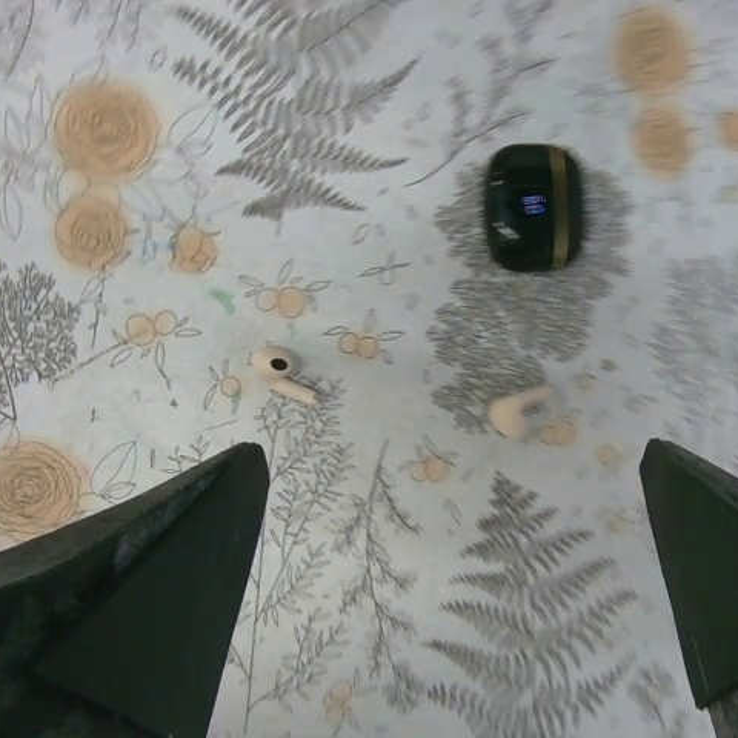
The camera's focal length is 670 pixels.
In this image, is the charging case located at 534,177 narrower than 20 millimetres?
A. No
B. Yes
A. No
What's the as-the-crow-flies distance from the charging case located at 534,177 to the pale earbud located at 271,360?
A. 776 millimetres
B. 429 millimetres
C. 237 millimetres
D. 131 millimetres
D. 131 millimetres
